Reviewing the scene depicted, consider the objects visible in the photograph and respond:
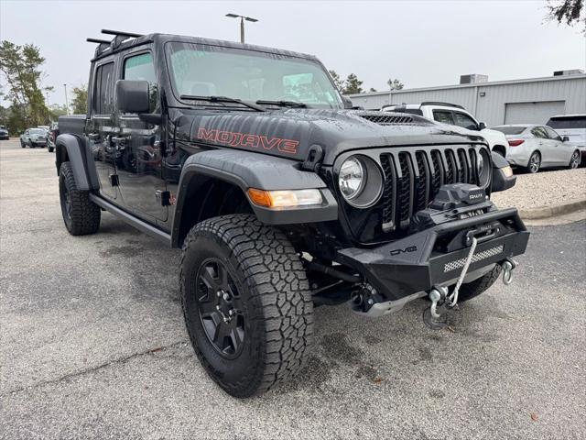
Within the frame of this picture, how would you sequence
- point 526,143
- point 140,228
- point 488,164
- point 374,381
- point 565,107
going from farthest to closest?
point 565,107, point 526,143, point 140,228, point 488,164, point 374,381

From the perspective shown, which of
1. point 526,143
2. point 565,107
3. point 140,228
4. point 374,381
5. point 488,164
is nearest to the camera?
point 374,381

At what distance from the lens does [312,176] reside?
208 cm

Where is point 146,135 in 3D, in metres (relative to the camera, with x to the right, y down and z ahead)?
(-1.12, -0.65, 3.39)

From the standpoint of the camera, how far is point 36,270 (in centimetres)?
412

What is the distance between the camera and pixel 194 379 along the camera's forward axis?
2434 millimetres

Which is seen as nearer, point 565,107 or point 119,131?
point 119,131

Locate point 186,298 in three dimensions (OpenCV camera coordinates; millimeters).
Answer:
(-610, 448, 2545)

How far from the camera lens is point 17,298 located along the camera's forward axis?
348 cm

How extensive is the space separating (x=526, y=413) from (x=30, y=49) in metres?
60.0

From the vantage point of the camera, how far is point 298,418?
2.13 m

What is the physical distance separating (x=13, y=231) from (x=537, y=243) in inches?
253

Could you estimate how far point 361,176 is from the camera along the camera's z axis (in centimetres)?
220

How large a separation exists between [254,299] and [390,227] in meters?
0.79

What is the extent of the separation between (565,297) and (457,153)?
1.92 m

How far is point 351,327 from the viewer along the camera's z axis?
10.1ft

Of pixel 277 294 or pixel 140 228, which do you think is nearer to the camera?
pixel 277 294

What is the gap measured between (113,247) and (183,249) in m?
2.74

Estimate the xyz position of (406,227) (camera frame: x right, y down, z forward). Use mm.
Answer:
(598, 41, 2336)

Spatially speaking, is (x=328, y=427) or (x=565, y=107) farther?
(x=565, y=107)

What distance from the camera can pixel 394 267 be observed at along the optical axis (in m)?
2.01

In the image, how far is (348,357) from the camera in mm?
2705

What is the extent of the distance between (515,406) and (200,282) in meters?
1.77
